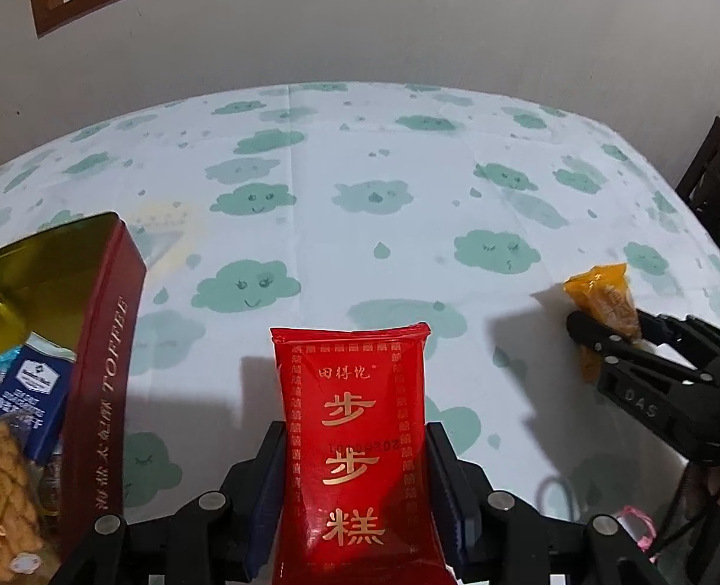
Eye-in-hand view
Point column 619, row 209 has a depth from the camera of 13.2 inches.
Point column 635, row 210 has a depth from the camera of 13.5 inches.
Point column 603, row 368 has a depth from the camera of 6.0 inches.
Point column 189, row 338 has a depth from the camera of 7.8 inches.
